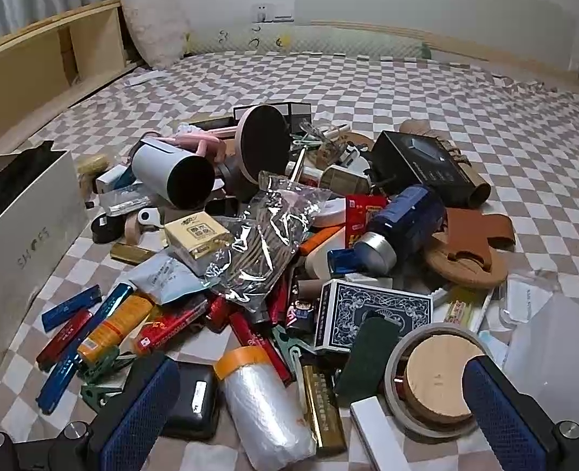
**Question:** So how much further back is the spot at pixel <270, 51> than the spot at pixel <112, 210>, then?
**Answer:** Depth difference is 71.0 centimetres.

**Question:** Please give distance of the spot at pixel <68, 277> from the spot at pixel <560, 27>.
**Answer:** Looks like 169.7 centimetres.

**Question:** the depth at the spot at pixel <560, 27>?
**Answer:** The camera is 82.0 centimetres from the spot at pixel <560, 27>.

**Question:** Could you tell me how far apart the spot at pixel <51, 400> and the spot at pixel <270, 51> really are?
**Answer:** I'd say 119.8 centimetres.

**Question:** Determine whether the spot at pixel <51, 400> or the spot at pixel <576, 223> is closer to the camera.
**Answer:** It looks like the spot at pixel <51, 400> is nearer.

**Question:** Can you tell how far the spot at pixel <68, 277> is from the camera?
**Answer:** Depth: 34.3 centimetres.

